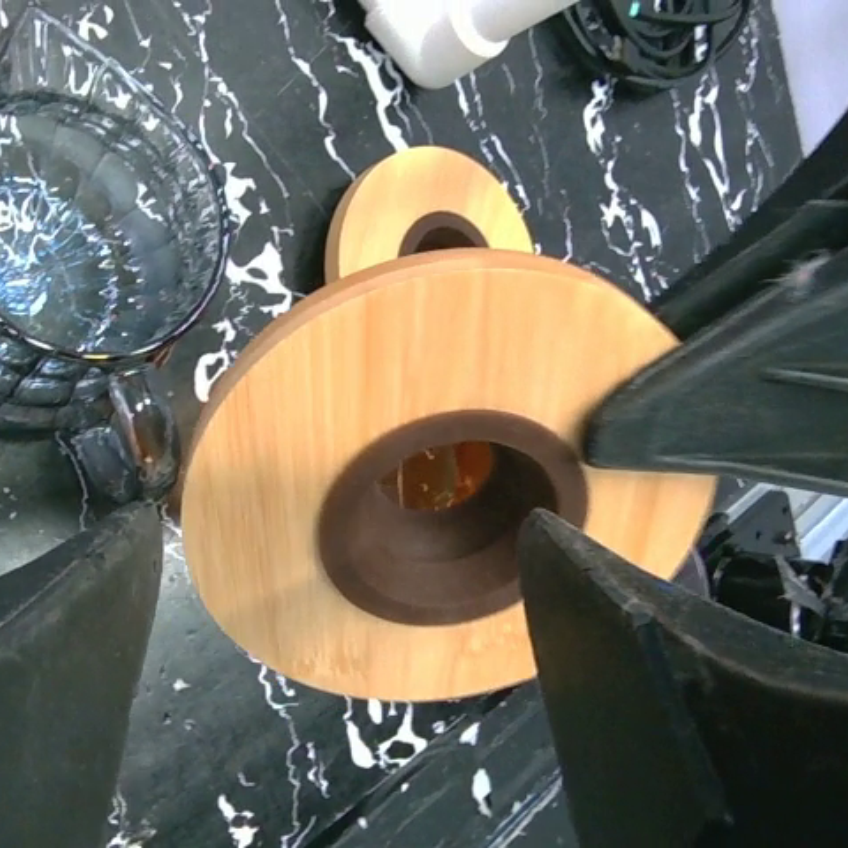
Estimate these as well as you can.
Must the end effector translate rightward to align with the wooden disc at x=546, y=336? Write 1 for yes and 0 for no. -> 1
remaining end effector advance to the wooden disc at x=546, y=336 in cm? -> ~2.4 centimetres.
